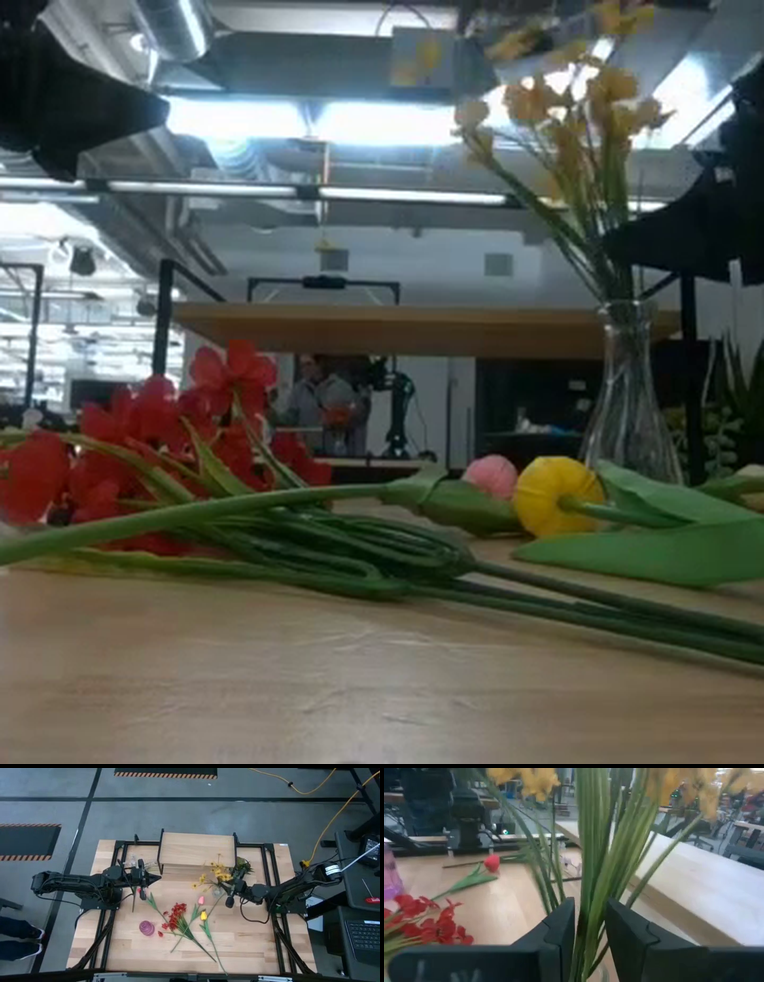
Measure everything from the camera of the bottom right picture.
### How far ahead, along the approach direction, is the yellow flowers @ [591, 839] from the gripper fingers? (Unit: millimetres) Return JSON.
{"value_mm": 10}

### What's the planar correction from the current tool axis to the yellow flowers @ [591, 839]? (Unit: millimetres) Return JSON. Positive means right and down.
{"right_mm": -1, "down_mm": -36}

